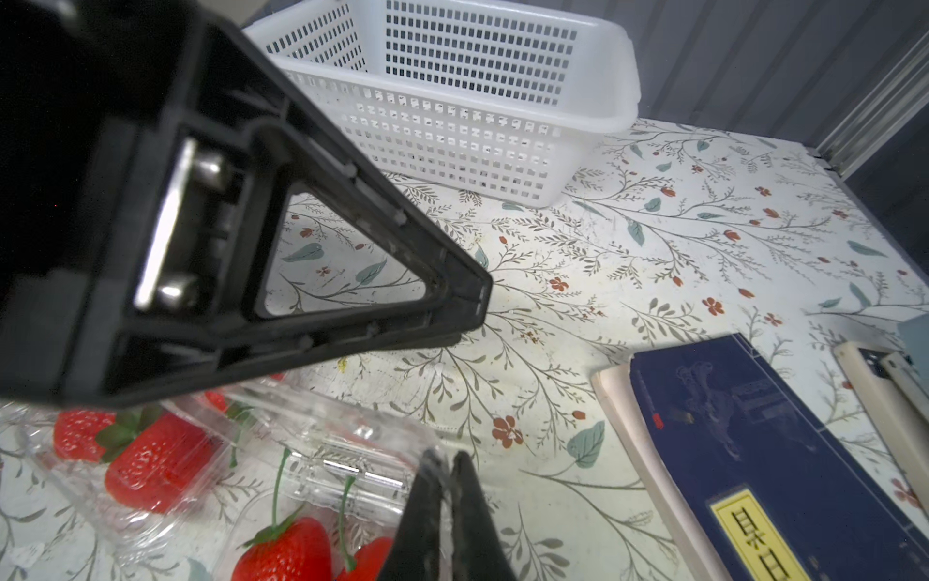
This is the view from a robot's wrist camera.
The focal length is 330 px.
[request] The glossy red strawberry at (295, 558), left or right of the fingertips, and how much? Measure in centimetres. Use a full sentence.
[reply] Laterally, the glossy red strawberry at (295, 558) lies away from the gripper tips by 6.7 centimetres left.
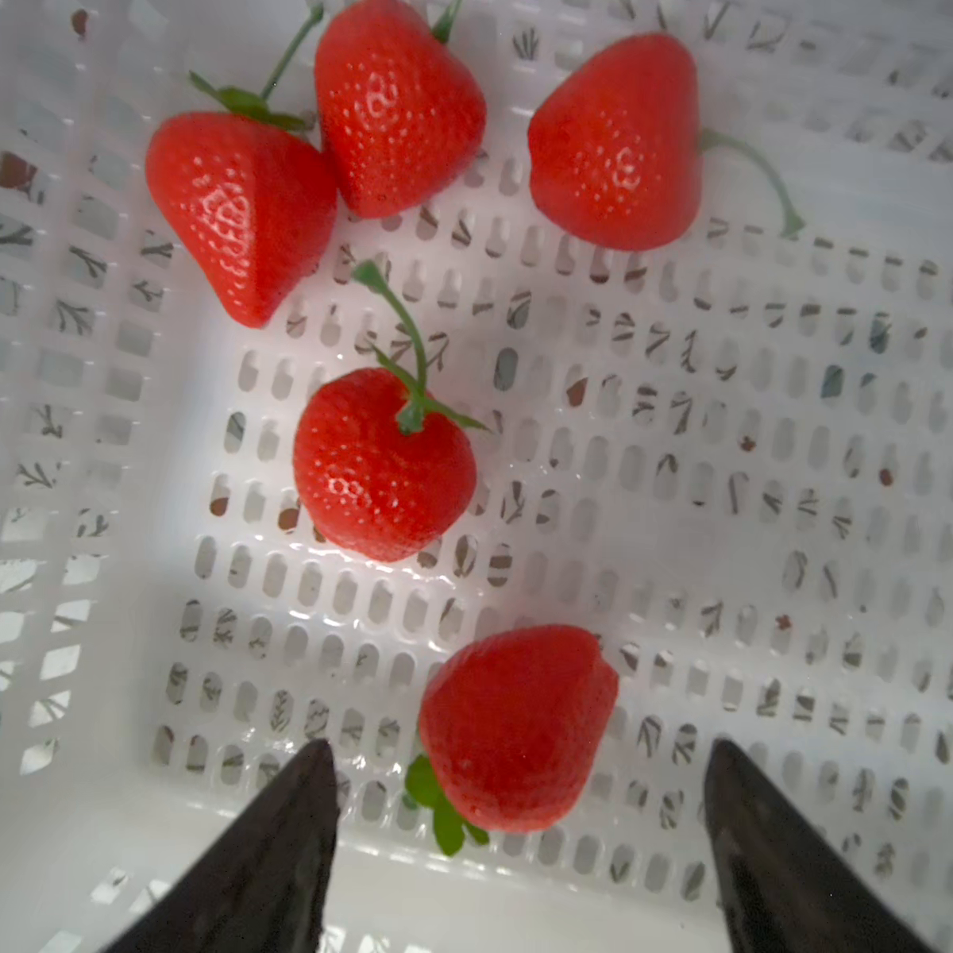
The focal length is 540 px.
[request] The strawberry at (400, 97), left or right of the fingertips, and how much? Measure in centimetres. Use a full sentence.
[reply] Laterally, the strawberry at (400, 97) lies away from the gripper tips by 2.7 centimetres left.
